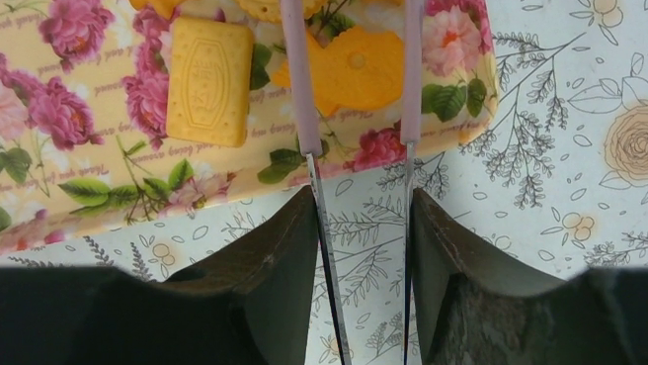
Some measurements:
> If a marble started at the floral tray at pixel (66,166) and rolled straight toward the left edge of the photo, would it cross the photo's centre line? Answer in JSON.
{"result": "no"}
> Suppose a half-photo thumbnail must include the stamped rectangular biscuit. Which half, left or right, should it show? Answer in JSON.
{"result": "left"}
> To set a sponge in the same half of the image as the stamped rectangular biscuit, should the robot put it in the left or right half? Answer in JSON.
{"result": "left"}
